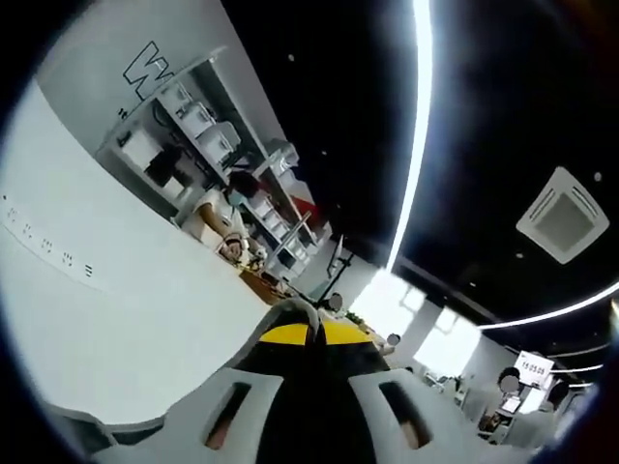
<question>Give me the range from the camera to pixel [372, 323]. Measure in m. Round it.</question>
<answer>4.63 m.</answer>
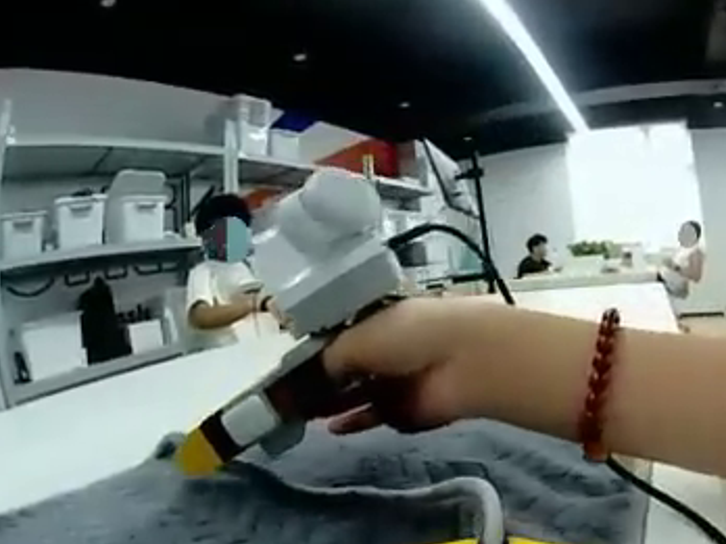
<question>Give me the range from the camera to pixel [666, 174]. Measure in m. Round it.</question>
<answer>4.10 m.</answer>
